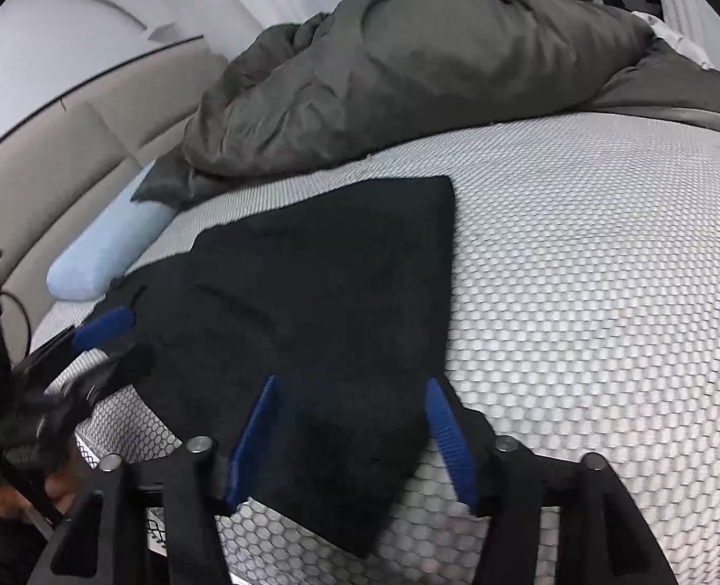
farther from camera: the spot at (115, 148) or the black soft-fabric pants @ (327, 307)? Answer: spot at (115, 148)
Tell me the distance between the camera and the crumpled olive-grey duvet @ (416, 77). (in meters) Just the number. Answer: 0.427
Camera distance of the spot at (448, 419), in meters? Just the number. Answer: 0.096
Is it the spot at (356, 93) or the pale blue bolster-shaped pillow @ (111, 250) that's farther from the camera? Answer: pale blue bolster-shaped pillow @ (111, 250)
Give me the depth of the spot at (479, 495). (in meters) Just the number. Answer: 0.062
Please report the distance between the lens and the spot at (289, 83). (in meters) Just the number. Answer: 0.589
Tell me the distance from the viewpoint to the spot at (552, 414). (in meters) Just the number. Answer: 0.136
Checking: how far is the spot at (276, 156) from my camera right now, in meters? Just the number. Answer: 0.607
